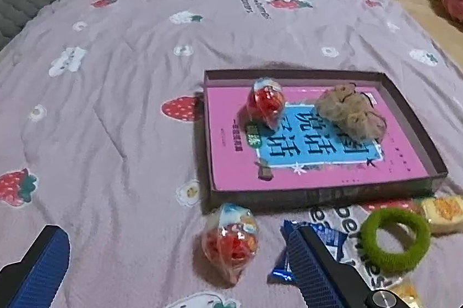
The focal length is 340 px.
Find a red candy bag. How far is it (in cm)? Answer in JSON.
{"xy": [231, 237], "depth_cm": 27.6}
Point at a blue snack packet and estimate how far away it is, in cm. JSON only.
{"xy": [280, 277], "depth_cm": 28.5}
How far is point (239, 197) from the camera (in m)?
0.34
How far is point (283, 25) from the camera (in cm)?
66.2
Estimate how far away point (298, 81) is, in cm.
50.6
